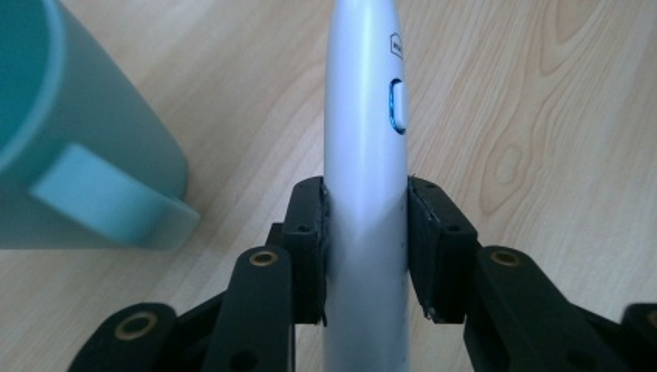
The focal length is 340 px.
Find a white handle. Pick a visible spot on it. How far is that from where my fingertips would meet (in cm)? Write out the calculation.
Where the fingertips would meet: pixel (357, 208), depth ≈ 11.4 cm
White handle: pixel (143, 219), depth ≈ 9.2 cm
Forward = object depth - fingertip depth = 9.2 - 11.4 = -2.2 cm
Right of the fingertips ≈ -6.1 cm
Down from the fingertips ≈ 0.2 cm
Total distance = sqrt(forward^2 + right^2 + down^2) = sqrt((-2.2)^2 + (-6.1)^2 + 0.2^2) = 6.5 cm
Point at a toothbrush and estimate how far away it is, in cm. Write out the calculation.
Position in the image: (366, 104)
Edge pixels: (326, 186), (406, 186)
Span in the image = 406 - 326 = 80 px
Actual span ≈ 2.2 cm
Depth = focal length * actual span / span in the image = 340 * 2.2 / 80 = 9.4 cm
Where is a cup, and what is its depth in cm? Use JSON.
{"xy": [95, 166], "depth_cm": 9.0}
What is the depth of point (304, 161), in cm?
18.6
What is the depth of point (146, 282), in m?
0.169
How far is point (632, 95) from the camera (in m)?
0.196
